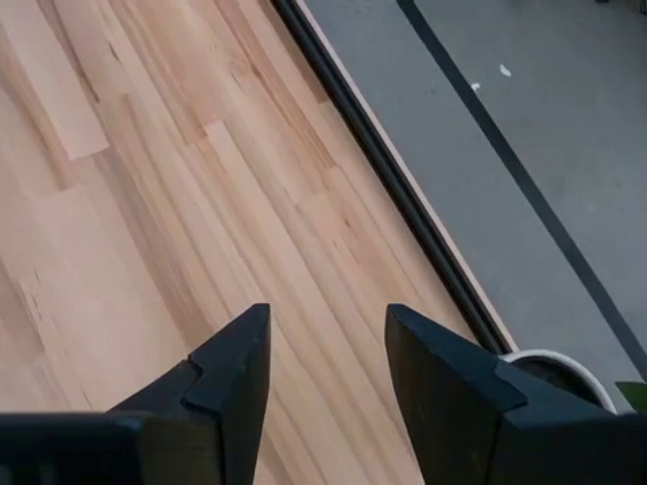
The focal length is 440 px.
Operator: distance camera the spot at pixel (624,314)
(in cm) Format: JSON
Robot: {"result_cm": 163.7}
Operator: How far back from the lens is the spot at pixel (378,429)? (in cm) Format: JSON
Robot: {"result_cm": 44.0}
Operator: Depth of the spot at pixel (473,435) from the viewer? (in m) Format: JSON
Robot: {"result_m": 0.068}
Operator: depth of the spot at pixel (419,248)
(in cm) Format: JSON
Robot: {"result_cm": 50.9}
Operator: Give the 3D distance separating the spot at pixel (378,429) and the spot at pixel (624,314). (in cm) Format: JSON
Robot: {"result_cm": 157.7}
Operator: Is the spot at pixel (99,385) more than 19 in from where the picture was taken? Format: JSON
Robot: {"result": false}
